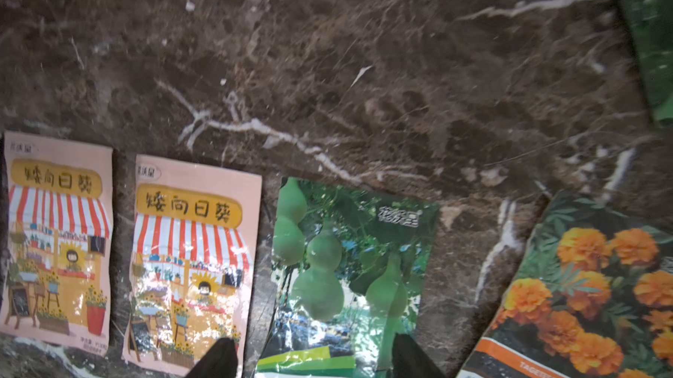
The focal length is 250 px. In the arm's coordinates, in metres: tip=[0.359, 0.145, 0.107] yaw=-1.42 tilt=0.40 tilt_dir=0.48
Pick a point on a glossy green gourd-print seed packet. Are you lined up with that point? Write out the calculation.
Glossy green gourd-print seed packet: pixel (353, 238)
Where the gripper would land: (331, 269)
Error right in the image ≈ 0.015 m
Error up in the image ≈ 0.022 m
Image right, in the arm's axes = (cos(yaw), sin(yaw)) = (cos(-1.42), sin(-1.42)) = (0.150, -0.989)
Image up, in the arm's axes = (-sin(yaw), cos(yaw)) = (0.989, 0.150)
Move = error right · image right + error up · image up = 0.015 · (0.150, -0.989) + 0.022 · (0.989, 0.150) = (0.024, -0.012) m
Goal = tip + move = (0.359, 0.145) + (0.024, -0.012) = (0.383, 0.133) m
Length of the move = √(0.024² + (-0.012)²) = 0.027 m
Lined up (within 0.02 m)? 0.027 ≥ 0.02, so no
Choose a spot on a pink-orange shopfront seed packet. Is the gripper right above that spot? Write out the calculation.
Pink-orange shopfront seed packet: pixel (56, 288)
Where the gripper would land: (331, 269)
Error right in the image ≈ -0.244 m
Error up in the image ≈ -0.029 m
Image right, in the arm's axes = (cos(yaw), sin(yaw)) = (cos(-1.42), sin(-1.42)) = (0.150, -0.989)
Image up, in the arm's axes = (-sin(yaw), cos(yaw)) = (0.989, 0.150)
Move = error right · image right + error up · image up = -0.244 · (0.150, -0.989) + (-0.029) · (0.989, 0.150) = (-0.065, 0.237) m
Goal = tip + move = (0.359, 0.145) + (-0.065, 0.237) = (0.294, 0.382) m
Length of the move = √((-0.065)² + 0.237²) = 0.246 m
Lined up (within 0.02 m)? 0.246 ≥ 0.02, so no
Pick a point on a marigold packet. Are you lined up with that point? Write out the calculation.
Marigold packet: pixel (567, 365)
Where the gripper would land: (331, 269)
Error right in the image ≈ 0.161 m
Error up in the image ≈ -0.056 m
Image right, in the arm's axes = (cos(yaw), sin(yaw)) = (cos(-1.42), sin(-1.42)) = (0.150, -0.989)
Image up, in the arm's axes = (-sin(yaw), cos(yaw)) = (0.989, 0.150)
Move = error right · image right + error up · image up = 0.161 · (0.150, -0.989) + (-0.056) · (0.989, 0.150) = (-0.031, -0.168) m
Goal = tip + move = (0.359, 0.145) + (-0.031, -0.168) = (0.328, -0.023) m
Length of the move = √((-0.031)² + (-0.168)²) = 0.171 m
Lined up (within 0.02 m)? 0.171 ≥ 0.02, so no
